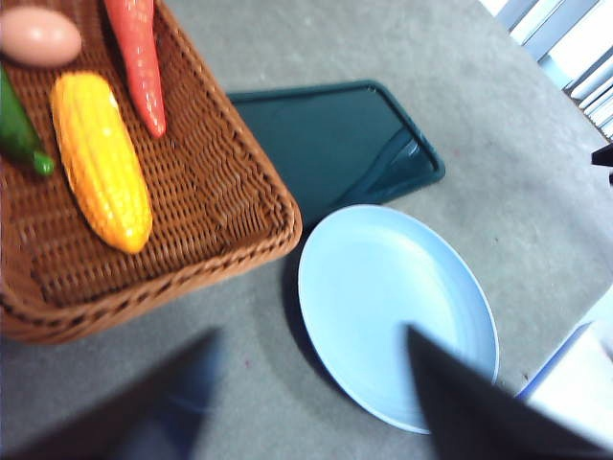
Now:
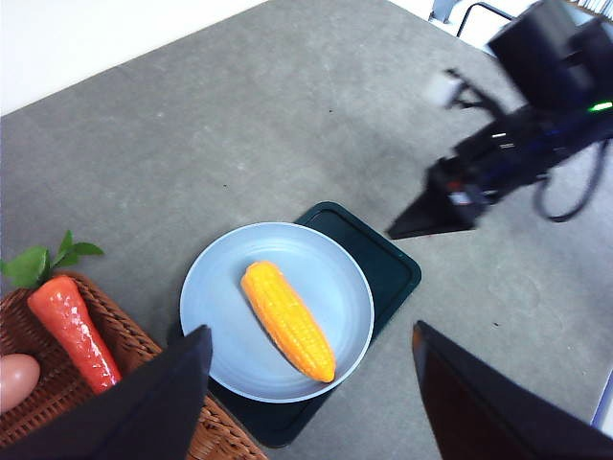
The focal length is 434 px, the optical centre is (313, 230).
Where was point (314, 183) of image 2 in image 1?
[369, 68]
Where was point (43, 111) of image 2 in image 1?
out of view
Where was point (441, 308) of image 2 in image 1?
[454, 207]
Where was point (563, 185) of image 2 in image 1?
[573, 176]
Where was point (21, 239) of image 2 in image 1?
out of view
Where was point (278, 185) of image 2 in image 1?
[337, 53]
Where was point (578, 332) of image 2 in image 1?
[563, 278]
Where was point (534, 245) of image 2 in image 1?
[541, 204]
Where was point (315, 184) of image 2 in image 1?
[370, 69]
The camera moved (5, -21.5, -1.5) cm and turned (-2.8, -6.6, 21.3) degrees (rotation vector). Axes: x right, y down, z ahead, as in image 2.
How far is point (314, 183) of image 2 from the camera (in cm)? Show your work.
In image 1: (369, 68)
Lens distortion: small
With the camera's turn undone = (369, 68) rotated by (2.8, 6.6, -21.3) degrees = (352, 22)
Disparity in y = 22 - 183 = -161 px
Pixels from centre = 22 - 230 = -208 px
Depth = (focal length * move down - pixels from centre * move ahead) / disparity = (434 * (-21.5) - (-208) * (-1.5)) / (-161) = (-9331 - 312) / (-161) = -9643 / (-161) = 59.9 cm
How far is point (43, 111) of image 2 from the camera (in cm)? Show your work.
In image 1: out of view, so can't triangulate
Depth by eye: about 61.5 cm
